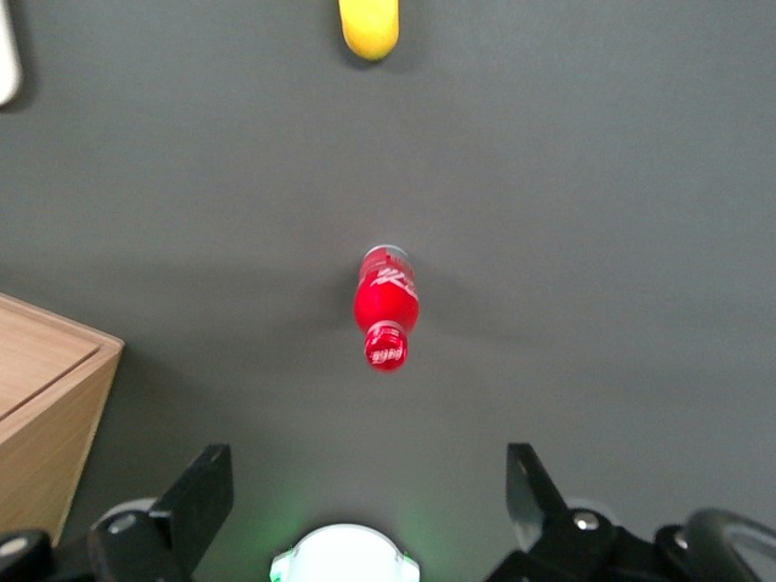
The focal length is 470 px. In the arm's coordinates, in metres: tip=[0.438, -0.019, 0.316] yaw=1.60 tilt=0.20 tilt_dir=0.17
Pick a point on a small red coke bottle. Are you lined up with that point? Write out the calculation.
Small red coke bottle: pixel (386, 308)
Where the gripper would land: (375, 241)
Error right in the picture ≈ 0.010 m
Error up in the picture ≈ -0.015 m
Picture right, in the arm's axes = (cos(yaw), sin(yaw)) = (cos(1.60), sin(1.60)) = (-0.029, 1.000)
Picture up, in the arm's axes = (-sin(yaw), cos(yaw)) = (-1.000, -0.029)
Move = error right * picture right + error up * picture up = 0.010 * (-0.029, 1.000) + (-0.015) * (-1.000, -0.029) = (0.015, 0.010) m
Target = tip + move = (0.438, -0.019) + (0.015, 0.010) = (0.453, -0.009) m
Length of the move = sqrt(0.015^2 + 0.010^2) = 0.018 m
Lined up (within 0.02 m)? 0.018 < 0.02, so yes
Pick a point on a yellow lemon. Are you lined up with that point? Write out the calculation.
Yellow lemon: pixel (370, 21)
Where the gripper would land: (375, 241)
Error right in the picture ≈ 0.003 m
Error up in the picture ≈ 0.183 m
Picture right, in the arm's axes = (cos(yaw), sin(yaw)) = (cos(1.60), sin(1.60)) = (-0.029, 1.000)
Picture up, in the arm's axes = (-sin(yaw), cos(yaw)) = (-1.000, -0.029)
Move = error right * picture right + error up * picture up = 0.003 * (-0.029, 1.000) + 0.183 * (-1.000, -0.029) = (-0.183, -0.002) m
Target = tip + move = (0.438, -0.019) + (-0.183, -0.002) = (0.255, -0.021) m
Length of the move = sqrt((-0.183)^2 + (-0.002)^2) = 0.183 m
Lined up (within 0.02 m)? 0.183 >= 0.02, so no
